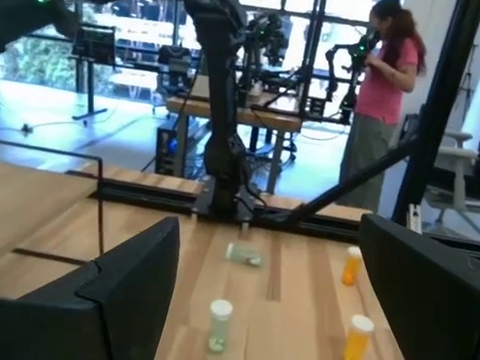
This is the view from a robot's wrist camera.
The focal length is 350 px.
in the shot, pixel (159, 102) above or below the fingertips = above
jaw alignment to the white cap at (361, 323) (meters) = right 0.137, down 0.259
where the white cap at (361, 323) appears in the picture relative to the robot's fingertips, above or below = below
